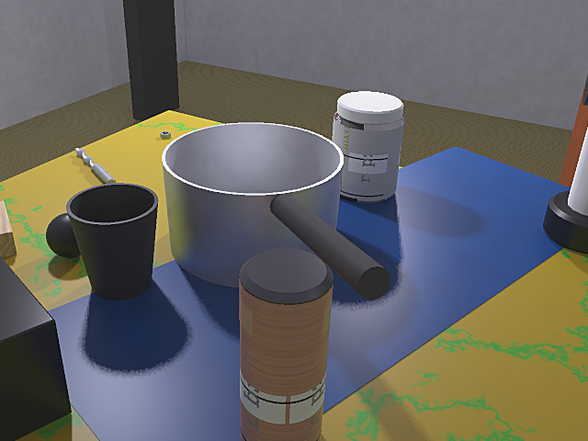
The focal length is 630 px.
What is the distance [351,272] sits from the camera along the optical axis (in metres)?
0.383

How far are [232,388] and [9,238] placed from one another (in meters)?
0.280

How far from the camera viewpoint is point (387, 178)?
705 mm

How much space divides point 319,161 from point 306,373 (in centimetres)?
32.3

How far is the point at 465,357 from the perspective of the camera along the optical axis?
1.631 ft

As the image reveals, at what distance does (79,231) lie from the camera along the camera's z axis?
505 mm

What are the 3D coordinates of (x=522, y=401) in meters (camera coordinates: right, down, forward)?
(0.164, 0.130, 0.458)

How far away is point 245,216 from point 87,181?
0.300 meters

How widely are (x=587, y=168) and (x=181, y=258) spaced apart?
403 mm

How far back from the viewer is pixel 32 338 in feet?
1.267

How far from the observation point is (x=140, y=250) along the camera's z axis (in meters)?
0.523

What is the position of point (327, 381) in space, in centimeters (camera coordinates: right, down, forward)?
(2.5, 11.9, 46.7)

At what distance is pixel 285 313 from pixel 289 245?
21.9cm

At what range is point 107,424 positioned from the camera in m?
0.423

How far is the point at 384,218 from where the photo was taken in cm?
69.0

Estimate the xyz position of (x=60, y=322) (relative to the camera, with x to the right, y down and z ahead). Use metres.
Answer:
(-0.191, 0.084, 0.514)

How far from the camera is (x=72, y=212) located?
52.1 centimetres

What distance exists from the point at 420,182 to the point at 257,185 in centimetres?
20.9
